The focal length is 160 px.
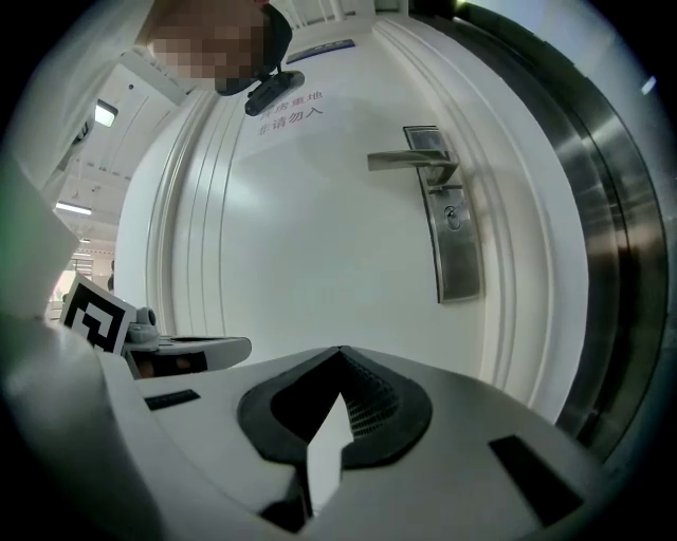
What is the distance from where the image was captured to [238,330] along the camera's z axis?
0.288 m

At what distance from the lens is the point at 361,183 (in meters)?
0.250

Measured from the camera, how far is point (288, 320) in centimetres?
26.3

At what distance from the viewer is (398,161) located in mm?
174

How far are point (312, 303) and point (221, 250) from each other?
0.820 ft

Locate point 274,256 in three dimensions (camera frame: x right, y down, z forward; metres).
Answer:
(-0.120, -0.023, 0.277)

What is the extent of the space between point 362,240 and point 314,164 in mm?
179

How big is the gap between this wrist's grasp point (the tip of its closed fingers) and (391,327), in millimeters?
150

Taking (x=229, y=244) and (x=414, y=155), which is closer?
(x=414, y=155)

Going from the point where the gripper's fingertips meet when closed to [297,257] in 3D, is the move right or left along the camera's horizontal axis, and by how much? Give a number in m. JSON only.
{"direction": "left", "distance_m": 0.066}

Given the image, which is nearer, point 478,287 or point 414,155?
point 414,155

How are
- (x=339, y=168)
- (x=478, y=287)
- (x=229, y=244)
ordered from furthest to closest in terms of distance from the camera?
(x=229, y=244) > (x=339, y=168) > (x=478, y=287)

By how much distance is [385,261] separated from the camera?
0.772 feet

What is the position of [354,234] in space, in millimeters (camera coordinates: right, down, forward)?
(23, -55, 248)

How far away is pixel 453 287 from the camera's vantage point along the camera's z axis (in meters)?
0.205

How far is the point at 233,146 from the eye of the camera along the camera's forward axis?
33.4 centimetres

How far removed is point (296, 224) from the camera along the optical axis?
0.271 metres

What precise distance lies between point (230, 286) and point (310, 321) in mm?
196

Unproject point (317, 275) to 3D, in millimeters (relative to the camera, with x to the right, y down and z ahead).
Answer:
(-37, 11, 257)

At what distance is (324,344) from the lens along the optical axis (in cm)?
24.6

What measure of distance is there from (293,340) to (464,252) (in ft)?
1.024

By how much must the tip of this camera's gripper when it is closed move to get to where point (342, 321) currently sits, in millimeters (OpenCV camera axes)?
(10, 30, 137)

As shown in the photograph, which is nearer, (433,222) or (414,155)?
(414,155)

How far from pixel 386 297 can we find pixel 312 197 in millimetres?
212

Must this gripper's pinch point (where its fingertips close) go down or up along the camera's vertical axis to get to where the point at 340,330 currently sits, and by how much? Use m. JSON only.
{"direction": "down", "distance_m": 0.045}

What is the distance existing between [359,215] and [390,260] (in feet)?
0.291

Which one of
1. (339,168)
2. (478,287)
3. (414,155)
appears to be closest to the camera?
(414,155)
